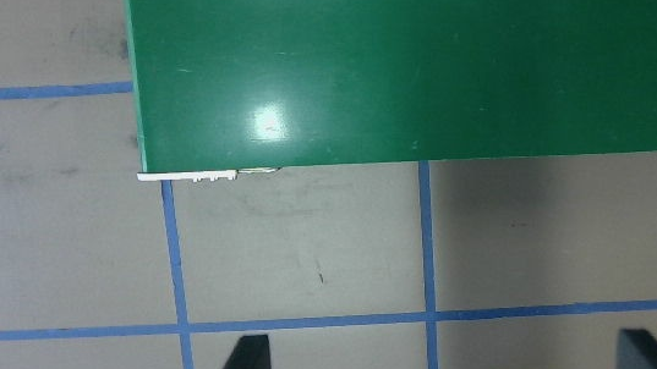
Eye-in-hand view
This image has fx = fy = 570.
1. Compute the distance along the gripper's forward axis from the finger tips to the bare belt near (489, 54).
Roughly 29.2 centimeters ahead of the tips.
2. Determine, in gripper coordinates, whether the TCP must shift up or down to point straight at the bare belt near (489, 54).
The gripper should go up.
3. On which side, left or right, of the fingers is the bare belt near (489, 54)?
My answer: right.
